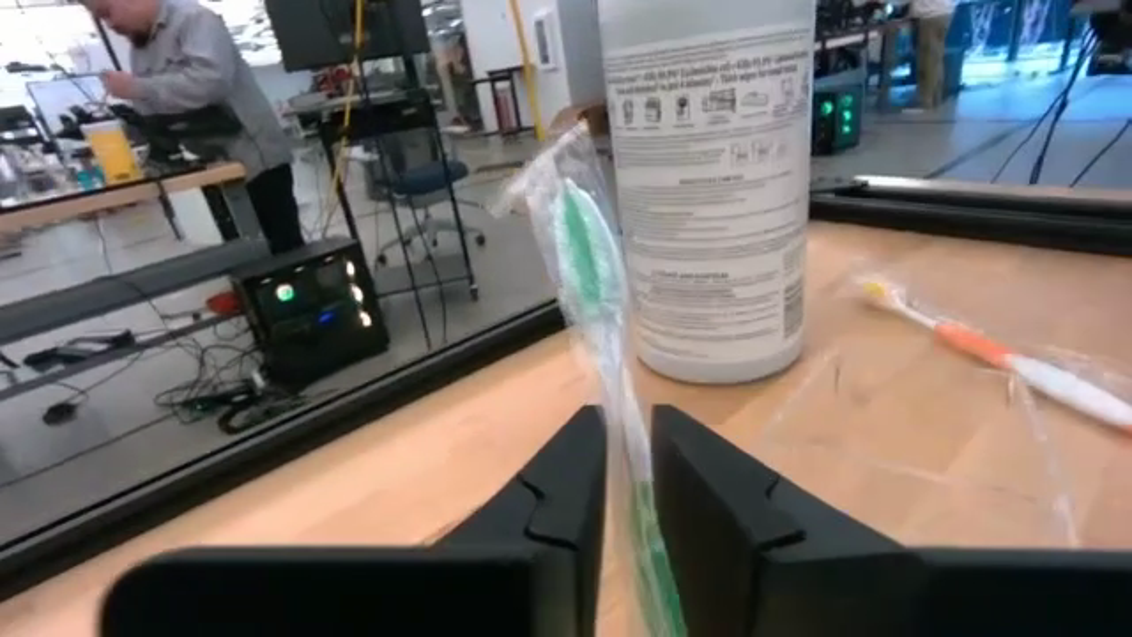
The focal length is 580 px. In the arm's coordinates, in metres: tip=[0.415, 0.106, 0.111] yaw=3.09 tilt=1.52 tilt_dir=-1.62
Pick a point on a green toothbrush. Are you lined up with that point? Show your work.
Green toothbrush: at (584, 239)
Going straight down, the gripper lands at: (623, 423)
Offset right in the picture ~ -0.004 m
Offset up in the picture ~ 0.018 m
Picture right, in the arm's axes = (cos(yaw), sin(yaw)) = (cos(3.09), sin(3.09)) = (-0.999, 0.052)
Picture up, in the arm's axes = (-sin(yaw), cos(yaw)) = (-0.052, -0.999)
Move = offset right * picture right + offset up * picture up = -0.004 * (-0.999, 0.052) + 0.018 * (-0.052, -0.999) = (0.003, -0.018) m
Goal = tip + move = (0.415, 0.106) + (0.003, -0.018) = (0.418, 0.088) m
Length of the move = sqrt(0.003**2 + (-0.018)**2) = 0.018 m
Lined up (within 0.02 m)? 0.018 < 0.02, so yes
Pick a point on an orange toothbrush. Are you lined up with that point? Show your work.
Orange toothbrush: at (991, 351)
Going straight down, the gripper lands at: (623, 423)
Offset right in the picture ~ 0.213 m
Offset up in the picture ~ 0.189 m
Picture right, in the arm's axes = (cos(yaw), sin(yaw)) = (cos(3.09), sin(3.09)) = (-0.999, 0.052)
Picture up, in the arm's axes = (-sin(yaw), cos(yaw)) = (-0.052, -0.999)
Move = offset right * picture right + offset up * picture up = 0.213 * (-0.999, 0.052) + 0.189 * (-0.052, -0.999) = (-0.223, -0.178) m
Goal = tip + move = (0.415, 0.106) + (-0.223, -0.178) = (0.192, -0.072) m
Length of the move = sqrt((-0.223)**2 + (-0.178)**2) = 0.285 m
Lined up (within 0.02 m)? 0.285 >= 0.02, so no
